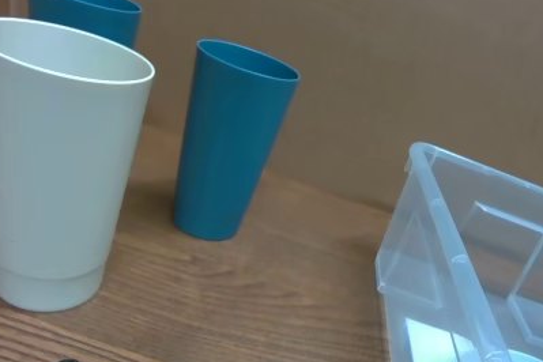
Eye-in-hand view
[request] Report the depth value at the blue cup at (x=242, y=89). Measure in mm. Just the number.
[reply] 340
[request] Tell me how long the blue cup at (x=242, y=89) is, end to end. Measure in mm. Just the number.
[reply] 180
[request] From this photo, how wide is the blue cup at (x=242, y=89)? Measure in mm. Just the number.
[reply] 75
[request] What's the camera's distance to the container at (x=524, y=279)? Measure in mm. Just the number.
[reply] 511
